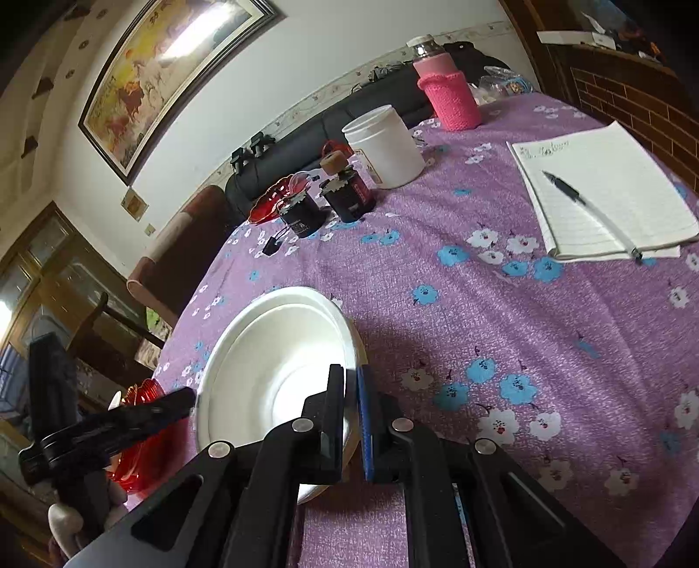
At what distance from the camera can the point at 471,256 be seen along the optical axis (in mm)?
190

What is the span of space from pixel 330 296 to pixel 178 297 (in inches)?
55.43

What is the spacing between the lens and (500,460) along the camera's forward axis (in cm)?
5.7

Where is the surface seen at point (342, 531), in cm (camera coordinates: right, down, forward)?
(-0.2, 14.6, 12.4)

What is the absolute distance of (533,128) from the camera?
25.7cm

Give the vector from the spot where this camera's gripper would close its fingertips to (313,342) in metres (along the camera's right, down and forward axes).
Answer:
(-0.022, -0.009, 0.050)

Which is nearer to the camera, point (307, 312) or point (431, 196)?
point (307, 312)

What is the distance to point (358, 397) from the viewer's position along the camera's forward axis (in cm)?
11.0

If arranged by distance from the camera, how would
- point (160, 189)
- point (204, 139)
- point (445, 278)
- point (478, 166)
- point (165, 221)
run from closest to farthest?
1. point (445, 278)
2. point (478, 166)
3. point (204, 139)
4. point (160, 189)
5. point (165, 221)

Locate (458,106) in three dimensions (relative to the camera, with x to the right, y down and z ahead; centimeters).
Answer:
(18.7, -32.2, 32.6)

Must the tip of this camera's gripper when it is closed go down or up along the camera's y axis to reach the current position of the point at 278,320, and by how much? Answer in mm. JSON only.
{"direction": "up", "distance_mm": 23}

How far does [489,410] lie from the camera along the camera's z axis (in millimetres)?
131

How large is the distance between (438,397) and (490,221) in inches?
6.51

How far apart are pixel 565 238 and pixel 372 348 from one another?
0.596 ft

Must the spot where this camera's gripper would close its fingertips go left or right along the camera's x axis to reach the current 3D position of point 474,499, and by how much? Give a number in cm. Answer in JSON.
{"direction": "right", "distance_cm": 3.3}

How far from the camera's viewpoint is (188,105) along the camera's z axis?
124.0 centimetres

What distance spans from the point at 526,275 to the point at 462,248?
5.8cm

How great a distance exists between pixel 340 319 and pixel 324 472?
85 mm

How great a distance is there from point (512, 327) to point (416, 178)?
0.882ft

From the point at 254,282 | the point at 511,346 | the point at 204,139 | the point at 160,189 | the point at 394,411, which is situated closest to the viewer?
the point at 394,411

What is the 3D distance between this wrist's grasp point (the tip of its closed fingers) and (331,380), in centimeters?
2.2

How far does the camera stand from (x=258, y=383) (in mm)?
197

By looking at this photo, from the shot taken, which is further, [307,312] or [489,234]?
[489,234]

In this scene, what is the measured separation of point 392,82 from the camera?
1016 millimetres

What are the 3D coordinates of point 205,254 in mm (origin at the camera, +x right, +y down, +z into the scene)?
(-890, -300, 1528)

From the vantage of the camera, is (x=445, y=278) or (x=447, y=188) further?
(x=447, y=188)

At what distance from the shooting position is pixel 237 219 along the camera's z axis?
5.325 feet
